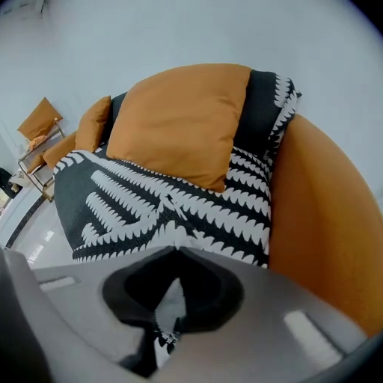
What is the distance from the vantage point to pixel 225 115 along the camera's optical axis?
0.23m

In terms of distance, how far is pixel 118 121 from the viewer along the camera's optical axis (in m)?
0.36

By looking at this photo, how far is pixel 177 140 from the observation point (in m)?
0.26

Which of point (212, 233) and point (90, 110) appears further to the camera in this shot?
point (90, 110)

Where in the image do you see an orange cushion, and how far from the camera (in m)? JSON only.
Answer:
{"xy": [185, 119], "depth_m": 0.252}

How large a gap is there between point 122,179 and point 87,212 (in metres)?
0.15

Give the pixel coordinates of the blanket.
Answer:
(162, 201)

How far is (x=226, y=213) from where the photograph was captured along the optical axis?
217mm

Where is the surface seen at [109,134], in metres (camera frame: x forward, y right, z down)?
(0.628, -0.572, -0.408)

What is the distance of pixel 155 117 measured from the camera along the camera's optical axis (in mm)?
279

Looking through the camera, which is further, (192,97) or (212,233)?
(192,97)

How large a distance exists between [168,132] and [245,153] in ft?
0.80

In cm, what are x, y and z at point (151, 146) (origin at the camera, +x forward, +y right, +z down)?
(29.4, -10.9, -12.9)

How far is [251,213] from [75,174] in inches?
28.98

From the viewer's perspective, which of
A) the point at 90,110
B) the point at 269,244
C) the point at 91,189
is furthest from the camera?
the point at 90,110

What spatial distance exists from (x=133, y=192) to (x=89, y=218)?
14.9cm

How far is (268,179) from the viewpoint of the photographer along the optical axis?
1.062 feet

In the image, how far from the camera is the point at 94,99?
2.089ft

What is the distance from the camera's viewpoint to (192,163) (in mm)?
260
